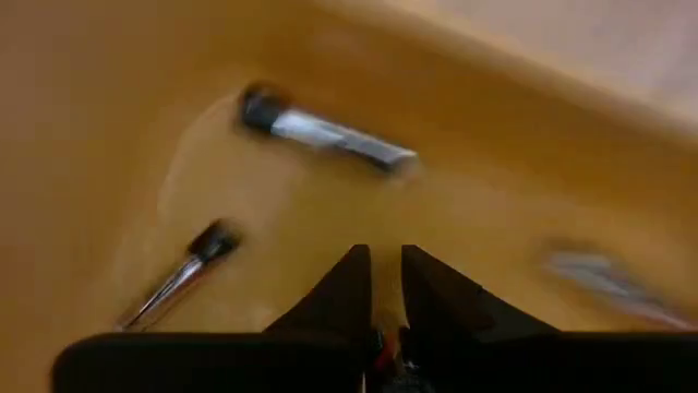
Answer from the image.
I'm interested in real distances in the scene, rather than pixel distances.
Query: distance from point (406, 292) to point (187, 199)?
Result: roughly 8.3 cm
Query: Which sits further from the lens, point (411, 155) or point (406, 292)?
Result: point (411, 155)
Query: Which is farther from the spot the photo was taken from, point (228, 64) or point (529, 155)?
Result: point (529, 155)
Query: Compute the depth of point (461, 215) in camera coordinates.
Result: roughly 14.6 cm
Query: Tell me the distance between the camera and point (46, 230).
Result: roughly 10.9 cm
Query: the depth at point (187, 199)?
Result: roughly 12.3 cm
